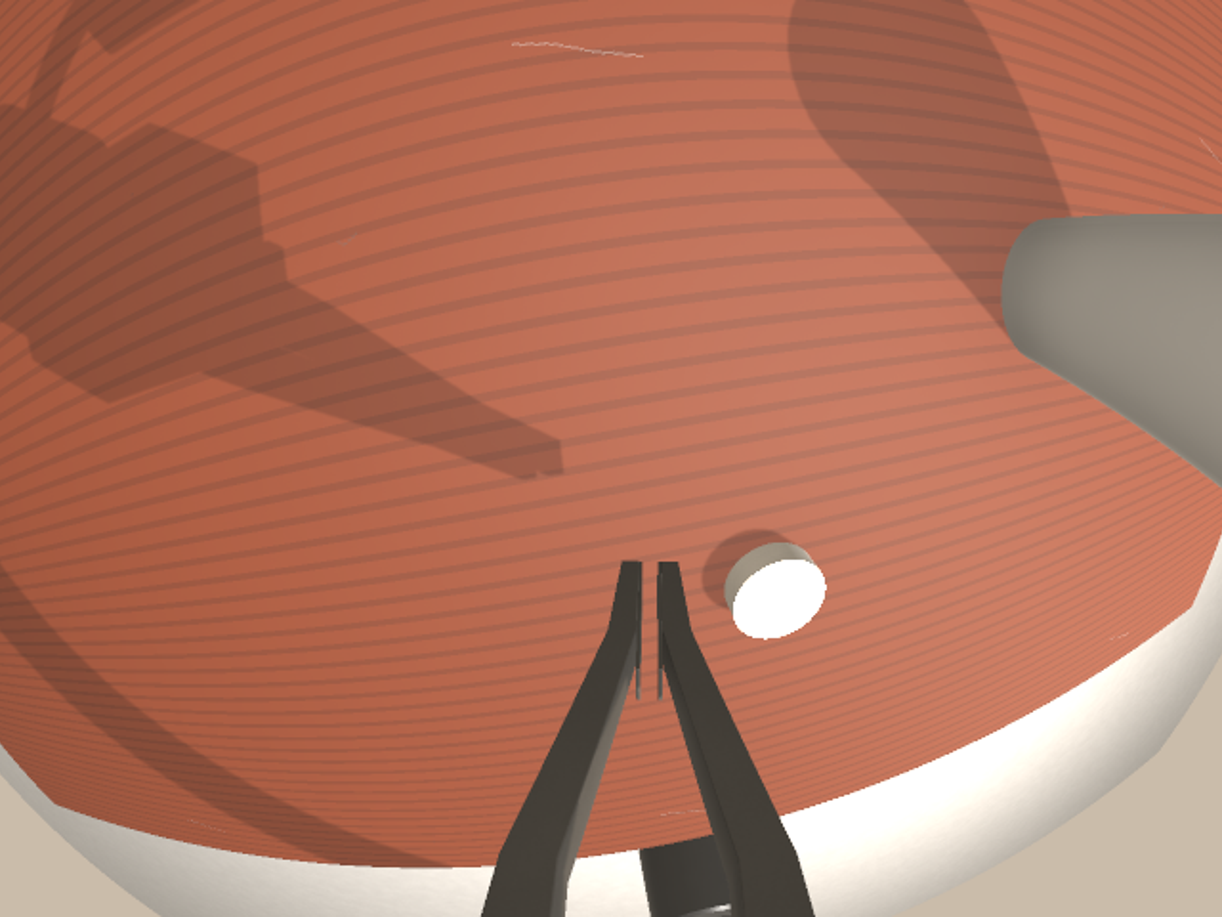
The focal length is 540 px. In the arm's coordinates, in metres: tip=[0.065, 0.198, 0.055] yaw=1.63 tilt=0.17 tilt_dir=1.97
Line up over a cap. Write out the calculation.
Cap: at (774, 591)
Where the gripper would land: (632, 511)
Offset right in the image ≈ 0.048 m
Offset up in the image ≈ -0.030 m
Image right, in the arm's axes = (cos(yaw), sin(yaw)) = (cos(1.63), sin(1.63)) = (-0.059, 0.998)
Image up, in the arm's axes = (-sin(yaw), cos(yaw)) = (-0.998, -0.059)
Move = offset right × image right + offset up × image up = 0.048 × (-0.059, 0.998) + (-0.030) × (-0.998, -0.059) = (0.027, 0.050) m
Target = tip + move = (0.065, 0.198) + (0.027, 0.050) = (0.092, 0.248) m
Distance to move = √(0.027² + 0.050²) = 0.057 m
Lined up already (within 0.02 m)? 0.057 ≥ 0.02, so no
